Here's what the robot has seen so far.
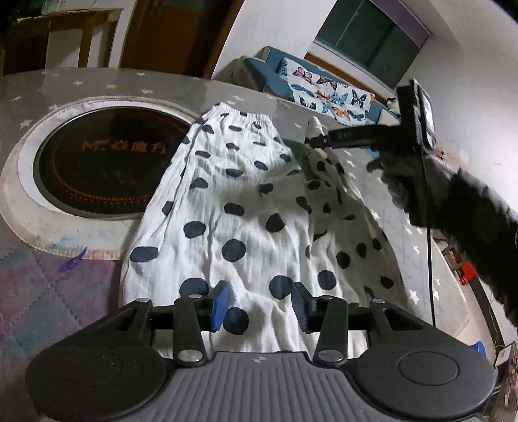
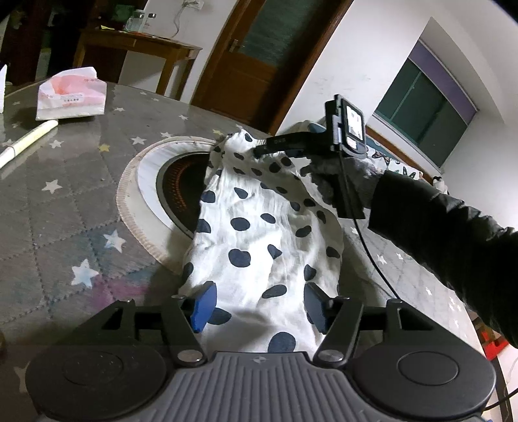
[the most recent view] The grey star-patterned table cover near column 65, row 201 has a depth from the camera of 172 millimeters.
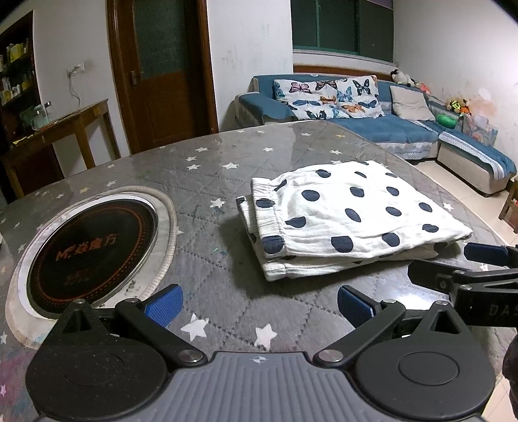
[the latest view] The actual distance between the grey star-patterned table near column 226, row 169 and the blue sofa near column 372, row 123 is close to 1921 millimeters.
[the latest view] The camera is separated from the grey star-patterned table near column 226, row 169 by 407 millimeters.
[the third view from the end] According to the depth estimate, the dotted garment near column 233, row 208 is 238 millimeters from the camera.
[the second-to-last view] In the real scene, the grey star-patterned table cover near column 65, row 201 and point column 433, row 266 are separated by 450 millimeters, point to point.
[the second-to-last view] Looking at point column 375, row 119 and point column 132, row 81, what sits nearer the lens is point column 132, row 81.
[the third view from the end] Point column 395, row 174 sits 285 millimeters from the camera.
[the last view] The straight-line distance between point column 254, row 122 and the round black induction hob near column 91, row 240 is 1445 millimeters.
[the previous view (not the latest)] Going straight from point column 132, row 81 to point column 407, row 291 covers 2459 millimeters.
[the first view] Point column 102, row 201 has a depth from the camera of 185 millimeters.
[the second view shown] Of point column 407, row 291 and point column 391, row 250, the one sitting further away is point column 391, row 250.
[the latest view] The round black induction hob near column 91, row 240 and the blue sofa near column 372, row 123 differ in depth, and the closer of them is the round black induction hob.
